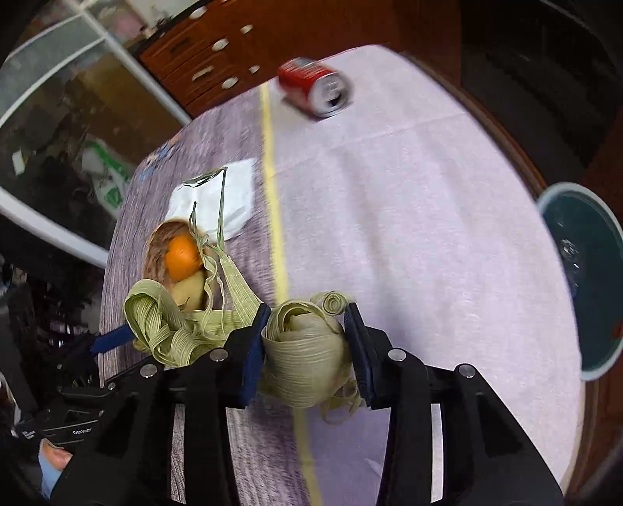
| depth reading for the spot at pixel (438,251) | 14.9 centimetres |
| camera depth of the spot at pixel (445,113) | 18.9 centimetres |
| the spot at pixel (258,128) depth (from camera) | 28.2 centimetres |
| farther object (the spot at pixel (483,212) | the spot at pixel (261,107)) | The spot at pixel (261,107) |
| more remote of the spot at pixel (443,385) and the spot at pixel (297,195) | The spot at pixel (297,195) |
